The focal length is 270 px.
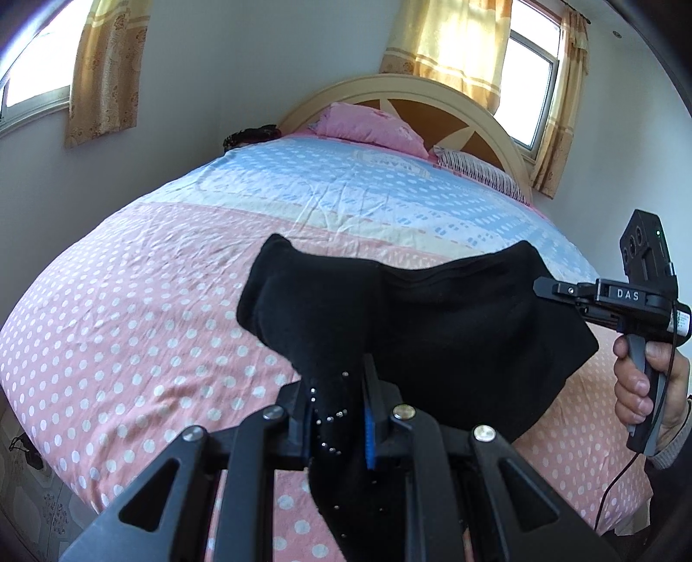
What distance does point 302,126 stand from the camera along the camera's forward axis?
154.6 centimetres

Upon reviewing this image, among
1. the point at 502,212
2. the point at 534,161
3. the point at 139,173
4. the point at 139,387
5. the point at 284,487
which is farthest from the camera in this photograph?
the point at 534,161

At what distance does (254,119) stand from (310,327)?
2084 millimetres

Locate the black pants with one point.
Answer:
(441, 329)

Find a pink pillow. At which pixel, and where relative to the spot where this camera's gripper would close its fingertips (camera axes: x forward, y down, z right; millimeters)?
[368,126], offset (1028, -911, 157)

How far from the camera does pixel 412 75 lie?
4.042ft

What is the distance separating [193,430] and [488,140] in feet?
6.74

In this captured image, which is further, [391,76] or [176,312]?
[391,76]

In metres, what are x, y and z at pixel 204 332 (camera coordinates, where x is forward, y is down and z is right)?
(0.206, 0.031, -0.114)

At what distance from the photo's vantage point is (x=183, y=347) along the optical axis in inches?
7.49

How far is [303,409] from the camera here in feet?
0.28

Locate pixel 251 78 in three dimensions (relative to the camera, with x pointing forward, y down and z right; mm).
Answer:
(1375, -1594, -633)

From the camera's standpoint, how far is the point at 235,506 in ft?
0.14

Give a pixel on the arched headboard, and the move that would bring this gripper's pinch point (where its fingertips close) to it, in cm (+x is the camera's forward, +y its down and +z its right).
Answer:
[454,104], offset (116.3, -130.9, 77.8)

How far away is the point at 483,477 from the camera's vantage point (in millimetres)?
48

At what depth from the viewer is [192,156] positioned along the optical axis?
1395 millimetres

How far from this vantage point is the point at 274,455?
6.5 cm

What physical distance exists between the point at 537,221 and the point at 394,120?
912mm

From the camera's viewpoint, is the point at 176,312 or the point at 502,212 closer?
the point at 176,312

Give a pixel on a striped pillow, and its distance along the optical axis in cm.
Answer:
(476, 169), 129.2 cm

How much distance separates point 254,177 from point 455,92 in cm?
162.3
